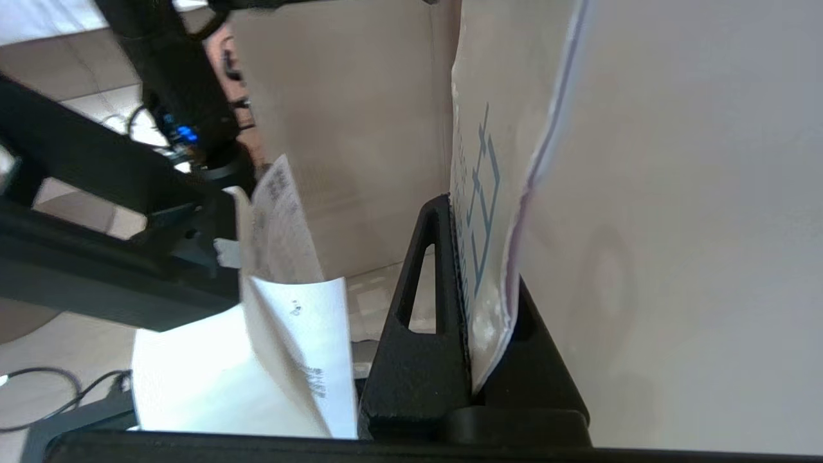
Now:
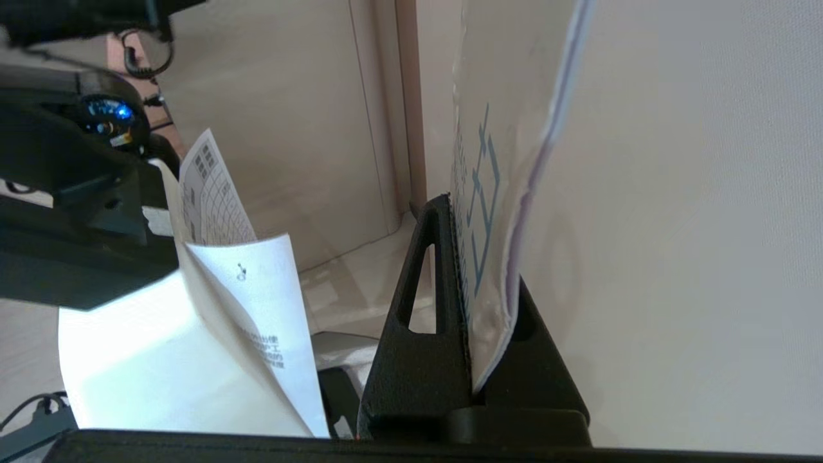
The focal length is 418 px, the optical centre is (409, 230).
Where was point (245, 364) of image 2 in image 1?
[291, 391]
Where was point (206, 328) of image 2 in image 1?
[258, 359]
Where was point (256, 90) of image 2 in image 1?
[333, 101]
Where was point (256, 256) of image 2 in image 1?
[311, 294]
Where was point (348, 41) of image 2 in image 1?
[426, 58]
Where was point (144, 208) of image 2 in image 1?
[217, 240]
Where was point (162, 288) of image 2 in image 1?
[225, 319]
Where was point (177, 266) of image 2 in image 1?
[240, 300]
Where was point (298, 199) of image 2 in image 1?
[361, 206]
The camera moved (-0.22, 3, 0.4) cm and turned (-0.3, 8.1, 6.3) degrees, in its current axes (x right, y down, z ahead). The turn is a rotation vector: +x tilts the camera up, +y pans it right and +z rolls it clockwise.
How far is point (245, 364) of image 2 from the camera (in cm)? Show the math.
In image 1: (291, 391)
Lens distortion: small
With the camera's turn undone = (291, 391) rotated by (0.3, -8.1, -6.3) degrees = (244, 412)
Parallax in y = 412 - 364 = 48 px
Pixels from centre = 412 - 230 = 182 px
Depth = (focal length * move down - pixels from centre * move ahead) / parallax = (418 * 3 - 182 * 0.4) / 48 = (1254 - 72.8) / 48 = 1181.2 / 48 = 24.6 cm
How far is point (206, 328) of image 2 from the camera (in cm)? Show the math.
In image 1: (258, 359)
Lens distortion: small
With the camera's turn undone = (258, 359) rotated by (0.3, -8.1, -6.3) degrees = (204, 385)
Parallax in y = 385 - 328 = 57 px
Pixels from centre = 385 - 230 = 155 px
Depth = (focal length * move down - pixels from centre * move ahead) / parallax = (418 * 3 - 155 * 0.4) / 57 = (1254 - 62) / 57 = 1192 / 57 = 20.9 cm
